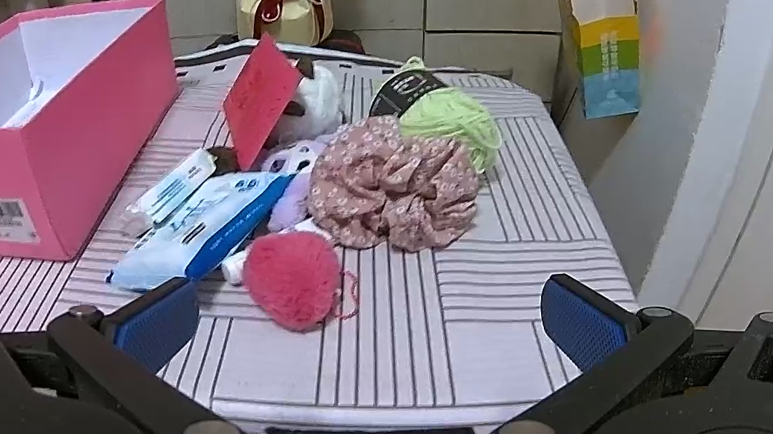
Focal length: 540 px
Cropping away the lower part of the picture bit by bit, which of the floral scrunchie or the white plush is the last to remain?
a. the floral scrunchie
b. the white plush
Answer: b
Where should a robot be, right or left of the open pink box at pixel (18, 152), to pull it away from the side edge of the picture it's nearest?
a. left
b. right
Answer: b
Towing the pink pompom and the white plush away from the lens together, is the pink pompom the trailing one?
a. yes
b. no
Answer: a
